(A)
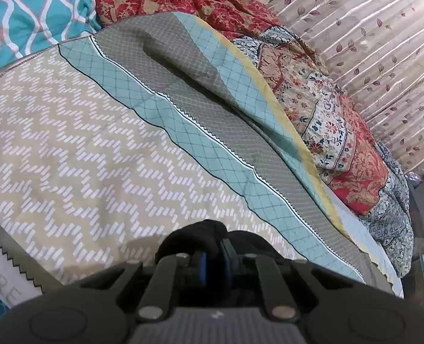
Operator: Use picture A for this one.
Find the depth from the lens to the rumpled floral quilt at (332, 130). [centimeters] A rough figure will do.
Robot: 53
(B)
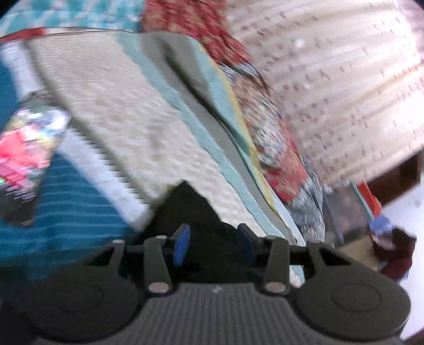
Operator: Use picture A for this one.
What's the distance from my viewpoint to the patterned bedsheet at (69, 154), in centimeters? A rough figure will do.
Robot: 23
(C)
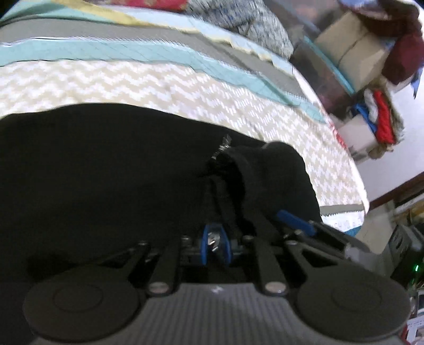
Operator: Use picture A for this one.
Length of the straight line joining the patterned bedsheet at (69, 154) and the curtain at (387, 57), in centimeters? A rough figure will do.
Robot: 129
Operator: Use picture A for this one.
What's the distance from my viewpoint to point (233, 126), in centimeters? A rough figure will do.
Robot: 47
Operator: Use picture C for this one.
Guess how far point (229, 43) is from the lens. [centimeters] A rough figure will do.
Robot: 48
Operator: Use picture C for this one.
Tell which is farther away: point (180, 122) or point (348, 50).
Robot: point (348, 50)
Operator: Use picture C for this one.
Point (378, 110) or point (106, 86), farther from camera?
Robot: point (378, 110)
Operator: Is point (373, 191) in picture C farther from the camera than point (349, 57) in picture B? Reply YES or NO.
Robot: YES.
